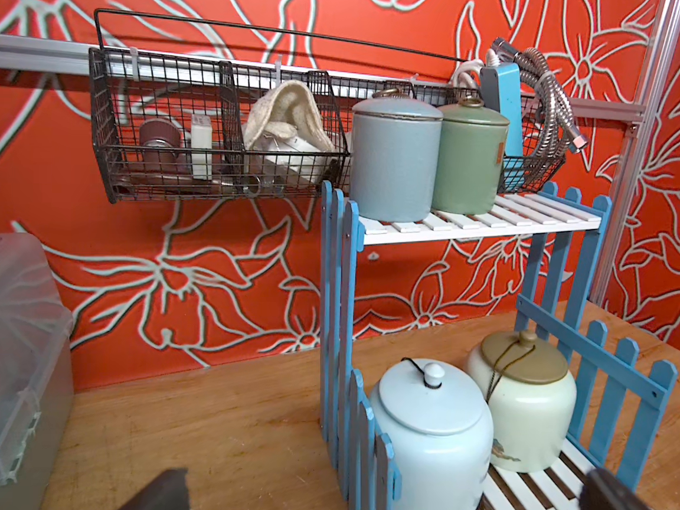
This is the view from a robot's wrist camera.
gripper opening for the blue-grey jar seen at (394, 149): 7.2 cm.
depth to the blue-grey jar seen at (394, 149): 31.6 cm.
